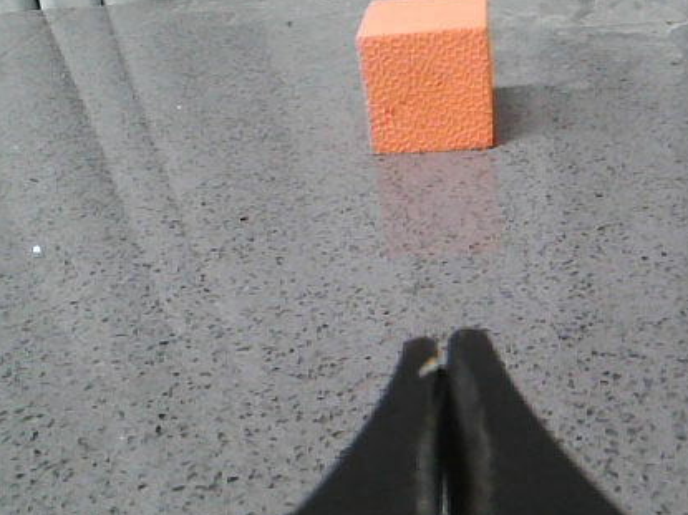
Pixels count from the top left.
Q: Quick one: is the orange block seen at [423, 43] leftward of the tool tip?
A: Yes
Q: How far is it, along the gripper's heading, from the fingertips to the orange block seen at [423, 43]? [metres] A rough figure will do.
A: Roughly 0.27 m
